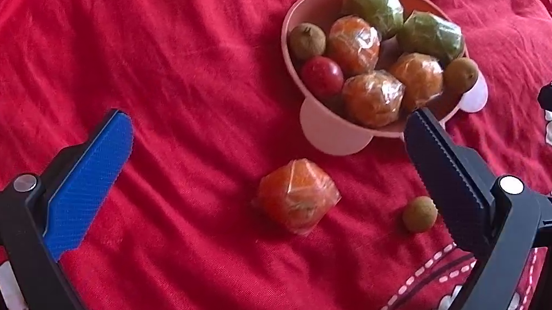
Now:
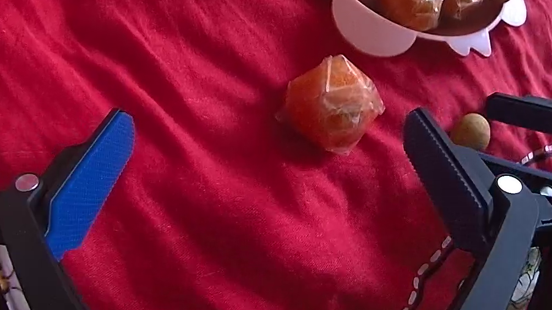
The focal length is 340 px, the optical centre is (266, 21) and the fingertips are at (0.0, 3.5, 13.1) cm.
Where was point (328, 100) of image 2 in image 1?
[290, 198]
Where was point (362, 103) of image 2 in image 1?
[317, 200]
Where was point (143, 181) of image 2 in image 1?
[147, 252]
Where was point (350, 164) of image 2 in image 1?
[311, 239]
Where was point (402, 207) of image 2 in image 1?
[355, 272]
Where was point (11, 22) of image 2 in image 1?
[29, 115]
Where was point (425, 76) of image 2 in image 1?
[382, 165]
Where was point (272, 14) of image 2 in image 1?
[249, 118]
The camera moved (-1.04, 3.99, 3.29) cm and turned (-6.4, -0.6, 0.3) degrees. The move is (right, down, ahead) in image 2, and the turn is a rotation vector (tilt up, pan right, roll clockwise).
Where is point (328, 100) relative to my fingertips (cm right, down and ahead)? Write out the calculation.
Same point in image 1: (290, 198)
Lens distortion: too large to triangulate
Depth by eye ≈ 12.8 cm
Right of the camera = (x − centre x) × depth ÷ focal length = (328 − 266) × 12.8 ÷ 340 = 2.3 cm
Down from the camera = (y − centre y) × depth ÷ focal length = (100 − 21) × 12.8 ÷ 340 = 3.0 cm
From the fingertips = (right, down, depth) − fingertips = (2.3, 3.0, 12.8) − (0.0, 3.5, 13.1) = (2.3, -0.5, -0.3) cm
Between the fingers? maybe
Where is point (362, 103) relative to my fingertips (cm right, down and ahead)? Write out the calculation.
Same point in image 1: (317, 200)
Lens distortion: too large to triangulate
Depth by eye ≈ 12.8 cm
Right of the camera ≈ 3.8 cm
Down from the camera ≈ 3.3 cm
From the fingertips = (right, down, depth) − fingertips = (3.8, 3.3, 12.8) − (0.0, 3.5, 13.1) = (3.8, -0.2, -0.3) cm
Between the fingers? maybe
